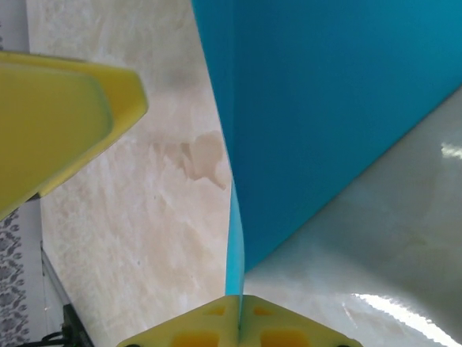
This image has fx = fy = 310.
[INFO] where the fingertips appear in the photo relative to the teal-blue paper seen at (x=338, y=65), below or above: below
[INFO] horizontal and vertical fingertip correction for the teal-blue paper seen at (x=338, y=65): 1 inch right, 3 inches up
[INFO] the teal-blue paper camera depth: 4 inches
